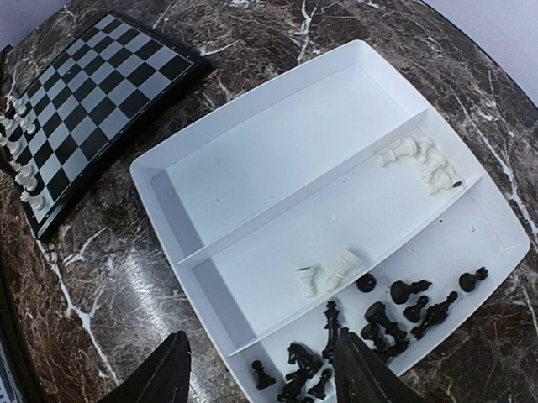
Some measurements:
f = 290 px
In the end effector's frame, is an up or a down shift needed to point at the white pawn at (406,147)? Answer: up
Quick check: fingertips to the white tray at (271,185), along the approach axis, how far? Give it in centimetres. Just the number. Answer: 17.5
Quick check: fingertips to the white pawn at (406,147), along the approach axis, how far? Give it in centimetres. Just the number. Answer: 17.7
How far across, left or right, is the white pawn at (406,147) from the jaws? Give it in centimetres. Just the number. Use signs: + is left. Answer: -13.3
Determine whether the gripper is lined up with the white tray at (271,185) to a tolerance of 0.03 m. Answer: Yep
